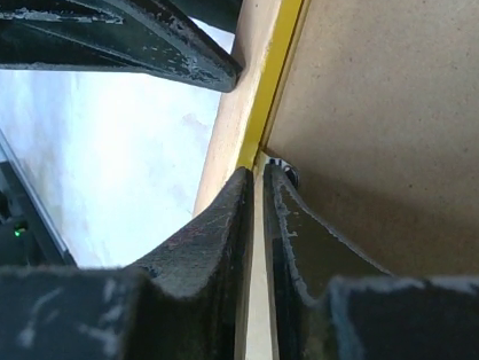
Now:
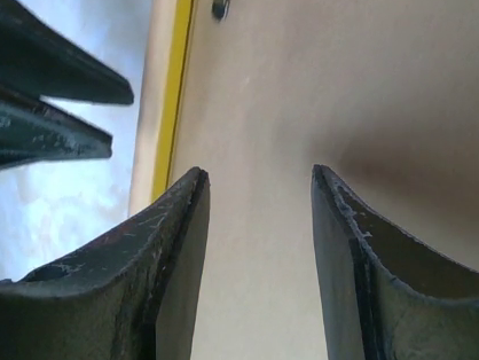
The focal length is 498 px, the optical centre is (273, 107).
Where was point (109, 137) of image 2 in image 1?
moved
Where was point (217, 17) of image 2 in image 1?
out of view
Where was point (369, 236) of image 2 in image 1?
on the gripper
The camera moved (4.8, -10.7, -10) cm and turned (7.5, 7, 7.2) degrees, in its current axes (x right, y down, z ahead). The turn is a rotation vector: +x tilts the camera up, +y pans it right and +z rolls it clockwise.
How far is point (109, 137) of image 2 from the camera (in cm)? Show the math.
Match in image 1: it moved, so can't triangulate
Depth by eye ≈ 18.4 cm
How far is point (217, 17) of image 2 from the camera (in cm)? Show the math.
Match in image 1: out of view, so can't triangulate
Depth by eye ≈ 18.7 cm
